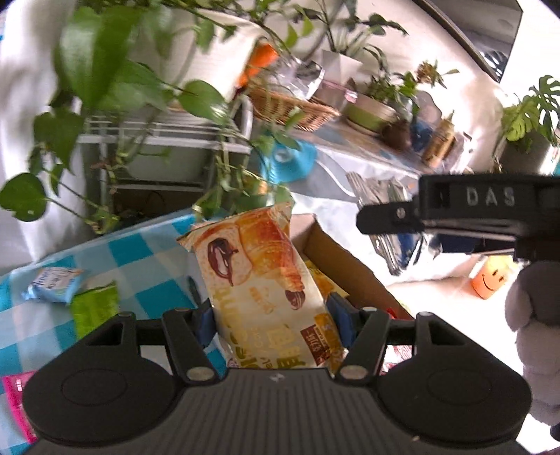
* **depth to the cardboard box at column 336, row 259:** 35.5 cm.
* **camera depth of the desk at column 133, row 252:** 32.5 cm.
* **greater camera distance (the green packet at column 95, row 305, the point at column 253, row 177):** The point at column 253, row 177.
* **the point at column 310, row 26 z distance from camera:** 26.5 cm.
